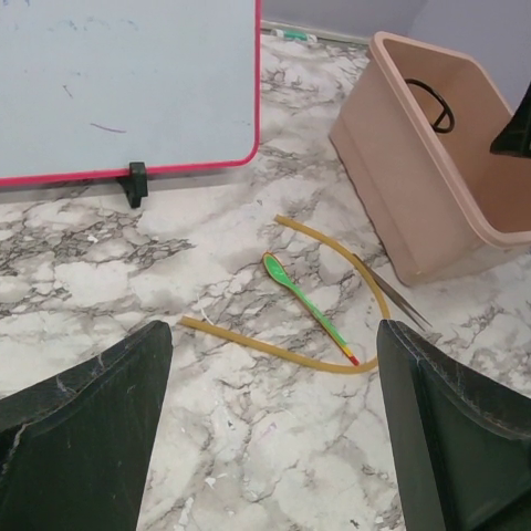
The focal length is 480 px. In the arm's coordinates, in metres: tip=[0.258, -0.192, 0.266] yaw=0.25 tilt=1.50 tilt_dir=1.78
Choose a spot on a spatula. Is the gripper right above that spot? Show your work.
Spatula: pixel (308, 304)
Going straight down, the gripper lands at: (117, 485)
Error right in the picture ~ 0.147 m
Error up in the picture ~ 0.181 m
Picture right, in the arm's axes = (cos(yaw), sin(yaw)) = (cos(0.25), sin(0.25)) = (0.969, 0.247)
Picture up, in the arm's axes = (-sin(yaw), cos(yaw)) = (-0.247, 0.969)
Move = error right * picture right + error up * picture up = 0.147 * (0.969, 0.247) + 0.181 * (-0.247, 0.969) = (0.098, 0.212) m
Goal = tip + move = (0.258, -0.192) + (0.098, 0.212) = (0.356, 0.020) m
Length of the move = sqrt(0.098**2 + 0.212**2) = 0.234 m
Lined up (within 0.02 m)? 0.234 >= 0.02, so no
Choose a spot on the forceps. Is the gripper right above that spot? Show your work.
Forceps: pixel (402, 301)
Going straight down, the gripper lands at: (117, 485)
Error right in the picture ~ 0.272 m
Error up in the picture ~ 0.220 m
Picture right, in the arm's axes = (cos(yaw), sin(yaw)) = (cos(0.25), sin(0.25)) = (0.969, 0.247)
Picture up, in the arm's axes = (-sin(yaw), cos(yaw)) = (-0.247, 0.969)
Move = error right * picture right + error up * picture up = 0.272 * (0.969, 0.247) + 0.220 * (-0.247, 0.969) = (0.209, 0.280) m
Goal = tip + move = (0.258, -0.192) + (0.209, 0.280) = (0.467, 0.088) m
Length of the move = sqrt(0.209**2 + 0.280**2) = 0.349 m
Lined up (within 0.02 m)? 0.349 >= 0.02, so no
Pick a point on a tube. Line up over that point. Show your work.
Tube: pixel (289, 355)
Going straight down, the gripper lands at: (117, 485)
Error right in the picture ~ 0.129 m
Error up in the picture ~ 0.123 m
Picture right, in the arm's axes = (cos(yaw), sin(yaw)) = (cos(0.25), sin(0.25)) = (0.969, 0.247)
Picture up, in the arm's axes = (-sin(yaw), cos(yaw)) = (-0.247, 0.969)
Move = error right * picture right + error up * picture up = 0.129 * (0.969, 0.247) + 0.123 * (-0.247, 0.969) = (0.095, 0.151) m
Goal = tip + move = (0.258, -0.192) + (0.095, 0.151) = (0.353, -0.041) m
Length of the move = sqrt(0.095**2 + 0.151**2) = 0.178 m
Lined up before the move (within 0.02 m)? 0.178 >= 0.02, so no
